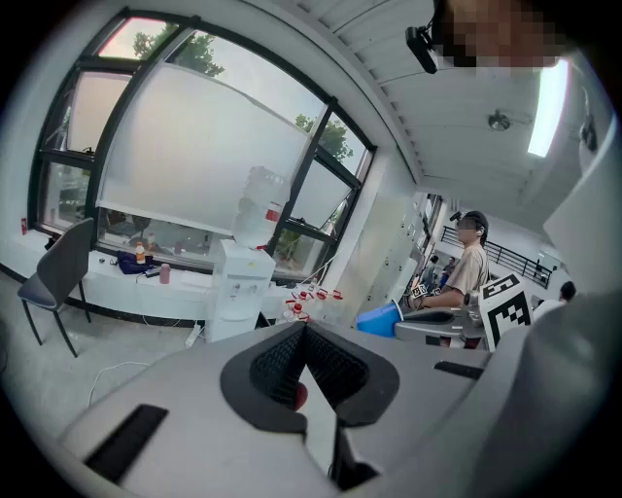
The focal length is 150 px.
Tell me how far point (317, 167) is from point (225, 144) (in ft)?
3.154

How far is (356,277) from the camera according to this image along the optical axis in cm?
169.8

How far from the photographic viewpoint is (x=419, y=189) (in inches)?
94.66

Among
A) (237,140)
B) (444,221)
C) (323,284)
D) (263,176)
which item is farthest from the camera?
(444,221)

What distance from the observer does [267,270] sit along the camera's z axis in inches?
32.94

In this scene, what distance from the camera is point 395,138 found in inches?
62.06

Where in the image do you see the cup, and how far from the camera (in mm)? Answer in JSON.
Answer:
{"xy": [378, 319], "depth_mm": 218}

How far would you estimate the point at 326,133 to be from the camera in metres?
1.435

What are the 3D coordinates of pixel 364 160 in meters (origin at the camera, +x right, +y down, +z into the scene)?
(0.825, -1.340, 1.905)

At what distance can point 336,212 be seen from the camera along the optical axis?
6.596 ft

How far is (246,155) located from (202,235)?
31.58 inches

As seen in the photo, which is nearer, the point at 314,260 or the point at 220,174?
the point at 220,174

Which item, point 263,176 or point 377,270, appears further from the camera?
point 377,270

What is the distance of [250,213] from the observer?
0.721 meters

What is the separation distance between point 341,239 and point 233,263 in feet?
5.019

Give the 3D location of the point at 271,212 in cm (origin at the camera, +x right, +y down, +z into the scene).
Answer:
(-20.3, -20.1, 76.0)

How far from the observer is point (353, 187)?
6.124 ft

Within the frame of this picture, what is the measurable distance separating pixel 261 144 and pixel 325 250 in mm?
1513
